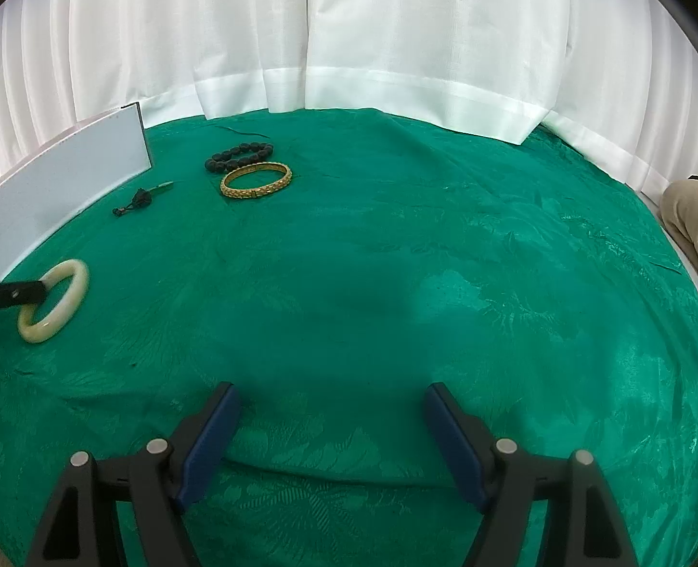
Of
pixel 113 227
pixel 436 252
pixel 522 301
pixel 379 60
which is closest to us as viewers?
pixel 522 301

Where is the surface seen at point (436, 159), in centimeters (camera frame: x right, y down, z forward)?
(9.3, -13.1, 28.1)

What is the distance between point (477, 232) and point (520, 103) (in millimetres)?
399

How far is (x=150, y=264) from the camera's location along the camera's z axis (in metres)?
0.166

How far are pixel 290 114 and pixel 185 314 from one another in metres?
0.441

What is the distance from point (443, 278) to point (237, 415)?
0.417 feet

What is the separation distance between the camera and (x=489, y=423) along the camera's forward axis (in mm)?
103

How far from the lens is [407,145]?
310 mm

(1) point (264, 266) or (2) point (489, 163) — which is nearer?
(1) point (264, 266)

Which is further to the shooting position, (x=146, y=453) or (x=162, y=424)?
(x=162, y=424)

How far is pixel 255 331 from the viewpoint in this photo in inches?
5.16

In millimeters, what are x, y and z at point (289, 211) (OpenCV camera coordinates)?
(-43, -53, 208)

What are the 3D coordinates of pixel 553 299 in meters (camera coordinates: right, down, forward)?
(0.131, 0.008, 0.156)

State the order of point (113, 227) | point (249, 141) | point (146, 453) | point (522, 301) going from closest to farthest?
point (146, 453) → point (522, 301) → point (113, 227) → point (249, 141)

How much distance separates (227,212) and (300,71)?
38.9 centimetres

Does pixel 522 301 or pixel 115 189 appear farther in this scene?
pixel 115 189

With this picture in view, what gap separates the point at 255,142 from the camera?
31.8cm

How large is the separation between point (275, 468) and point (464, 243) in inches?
6.74

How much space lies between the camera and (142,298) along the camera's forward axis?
0.143 metres

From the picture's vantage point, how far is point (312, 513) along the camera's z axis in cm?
7.8

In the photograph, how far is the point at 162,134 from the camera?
1.401 ft

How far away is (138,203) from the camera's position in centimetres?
22.5

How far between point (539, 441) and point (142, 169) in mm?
463
